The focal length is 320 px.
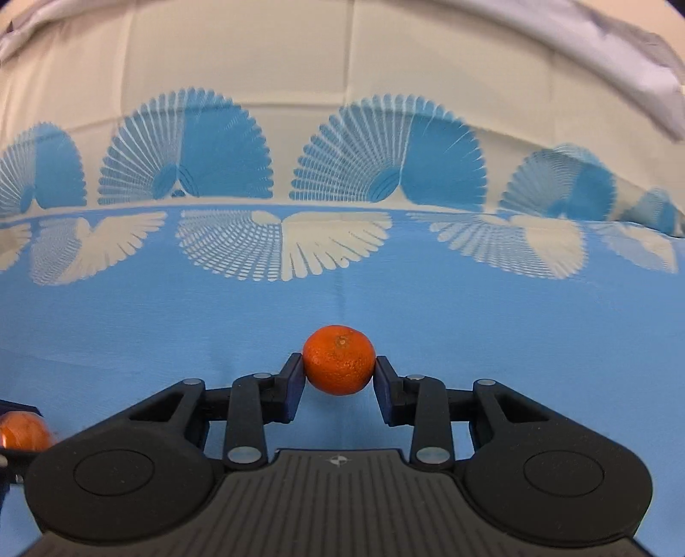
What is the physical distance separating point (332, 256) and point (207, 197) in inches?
8.15

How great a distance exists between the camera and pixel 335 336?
0.139 meters

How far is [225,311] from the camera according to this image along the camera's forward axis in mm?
260

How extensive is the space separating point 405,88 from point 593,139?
0.341 m

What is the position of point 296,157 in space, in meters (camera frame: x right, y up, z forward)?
(-0.057, 0.166, 0.386)

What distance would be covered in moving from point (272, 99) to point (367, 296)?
278mm

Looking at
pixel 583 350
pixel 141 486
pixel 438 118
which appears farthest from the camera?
pixel 438 118

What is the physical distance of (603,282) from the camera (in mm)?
297

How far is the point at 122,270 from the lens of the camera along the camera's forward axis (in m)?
0.304

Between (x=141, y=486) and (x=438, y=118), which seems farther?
(x=438, y=118)

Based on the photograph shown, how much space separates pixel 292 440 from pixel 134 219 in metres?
0.382

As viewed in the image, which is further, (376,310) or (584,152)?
(584,152)

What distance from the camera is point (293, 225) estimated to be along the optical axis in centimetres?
37.4

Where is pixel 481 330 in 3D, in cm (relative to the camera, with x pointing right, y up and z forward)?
(11.5, -3.5, 24.3)

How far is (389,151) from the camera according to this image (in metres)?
0.388

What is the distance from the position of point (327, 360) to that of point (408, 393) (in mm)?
43

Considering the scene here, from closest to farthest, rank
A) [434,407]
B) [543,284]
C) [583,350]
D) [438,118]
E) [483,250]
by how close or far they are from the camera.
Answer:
[434,407], [583,350], [543,284], [483,250], [438,118]

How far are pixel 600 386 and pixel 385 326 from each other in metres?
0.192

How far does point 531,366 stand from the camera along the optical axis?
210 millimetres

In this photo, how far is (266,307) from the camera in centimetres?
26.4

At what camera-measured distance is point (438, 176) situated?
1.329 feet

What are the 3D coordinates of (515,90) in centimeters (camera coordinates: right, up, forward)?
(25.2, 28.4, 34.6)

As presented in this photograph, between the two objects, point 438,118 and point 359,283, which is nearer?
point 359,283
